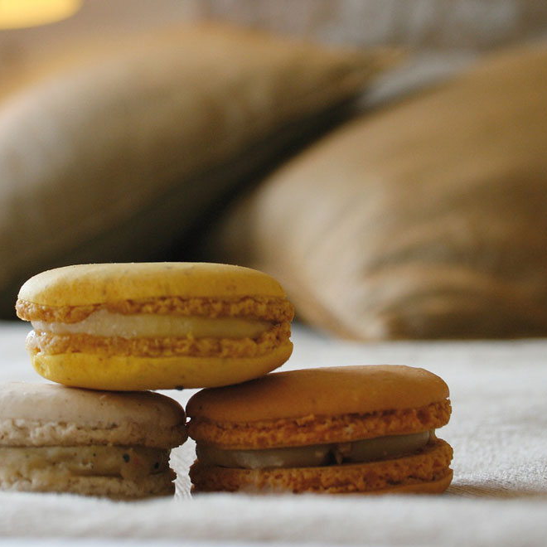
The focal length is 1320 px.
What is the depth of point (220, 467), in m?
0.23
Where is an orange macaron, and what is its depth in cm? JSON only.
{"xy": [324, 432], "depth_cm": 22.0}
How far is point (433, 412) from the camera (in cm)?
23.3
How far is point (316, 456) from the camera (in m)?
0.23
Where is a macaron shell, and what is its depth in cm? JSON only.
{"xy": [320, 393], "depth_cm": 22.1}
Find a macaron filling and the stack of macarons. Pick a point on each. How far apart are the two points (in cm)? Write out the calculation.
Macaron filling: pixel (316, 453), depth ≈ 22.5 cm
Stack of macarons: pixel (184, 350), depth ≈ 22.2 cm
Gap across the image ≈ 2.9 cm
Depth gap = 22.5 - 22.2 = 0.3 cm
Straight-line distance = sqrt(gap across the image^2 + depth gap^2) = sqrt(2.9^2 + 0.3^2) = 2.9 cm
